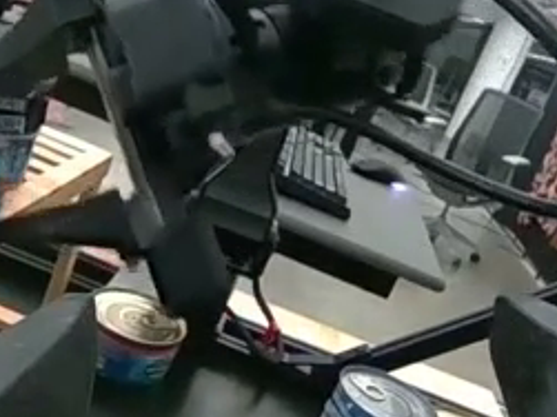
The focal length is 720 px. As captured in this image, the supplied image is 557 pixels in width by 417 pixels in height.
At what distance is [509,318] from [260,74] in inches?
8.54

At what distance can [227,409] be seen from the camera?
1.924 ft

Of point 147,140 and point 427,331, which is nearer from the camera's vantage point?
point 147,140

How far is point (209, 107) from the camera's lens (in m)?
0.255

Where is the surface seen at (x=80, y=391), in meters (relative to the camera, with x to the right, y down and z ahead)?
(-0.027, 0.025, 0.096)

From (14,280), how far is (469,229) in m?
4.722

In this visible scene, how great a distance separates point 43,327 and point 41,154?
0.407 m

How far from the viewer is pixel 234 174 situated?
617 millimetres

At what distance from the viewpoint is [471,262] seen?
4.377 meters

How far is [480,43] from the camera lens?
17.302 ft

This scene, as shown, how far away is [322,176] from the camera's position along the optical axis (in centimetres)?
113.6

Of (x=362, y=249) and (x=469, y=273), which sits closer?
(x=362, y=249)

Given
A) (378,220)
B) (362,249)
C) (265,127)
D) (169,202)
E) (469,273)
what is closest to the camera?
(169,202)

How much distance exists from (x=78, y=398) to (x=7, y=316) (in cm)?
51.7

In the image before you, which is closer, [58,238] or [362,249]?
[58,238]

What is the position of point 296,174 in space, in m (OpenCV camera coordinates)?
(0.024, -0.050, 1.057)

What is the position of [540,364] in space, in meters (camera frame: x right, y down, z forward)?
(0.033, 0.020, 0.094)

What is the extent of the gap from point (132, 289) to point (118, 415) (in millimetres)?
168

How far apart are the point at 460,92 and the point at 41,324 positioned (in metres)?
5.462

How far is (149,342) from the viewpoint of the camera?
1.827 feet

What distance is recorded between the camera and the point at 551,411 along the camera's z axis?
0.092m

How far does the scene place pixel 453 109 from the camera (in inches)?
209.29

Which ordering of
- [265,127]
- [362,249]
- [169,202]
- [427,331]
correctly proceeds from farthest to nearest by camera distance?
[362,249], [427,331], [265,127], [169,202]
